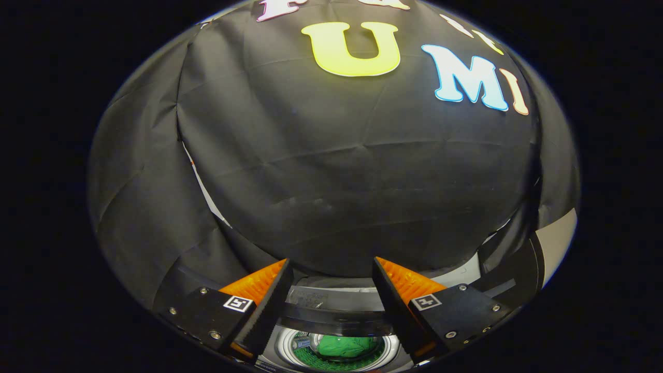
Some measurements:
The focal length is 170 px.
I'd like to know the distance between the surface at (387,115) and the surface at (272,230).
Going straight from the surface at (387,115) to the surface at (272,230) covers 66.9 cm.
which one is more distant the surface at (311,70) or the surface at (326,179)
Of the surface at (311,70) and the surface at (326,179), the one sitting further away is the surface at (326,179).
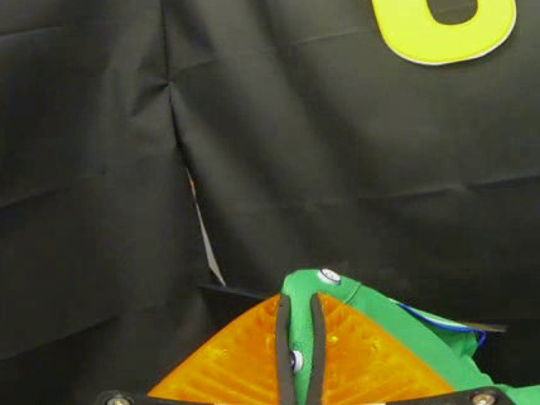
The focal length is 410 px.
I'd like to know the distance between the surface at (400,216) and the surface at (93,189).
Going straight from the surface at (400,216) to the surface at (93,189) covers 65.6 cm.
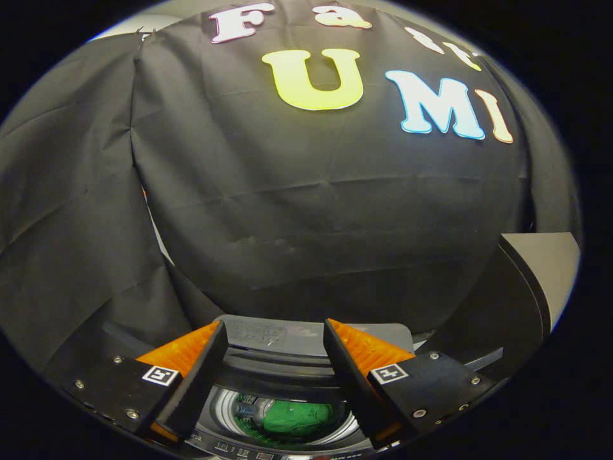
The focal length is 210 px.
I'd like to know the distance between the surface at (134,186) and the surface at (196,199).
Going straight from the surface at (134,186) to the surface at (196,199) covers 21.0 cm.
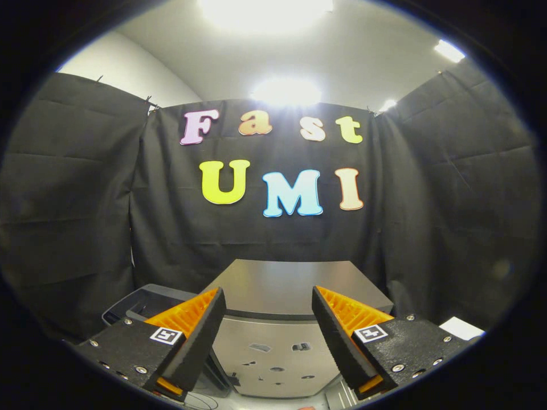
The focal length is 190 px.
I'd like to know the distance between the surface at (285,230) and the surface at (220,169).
Going straight from the surface at (285,230) to the surface at (220,169) covers 32.3 cm.
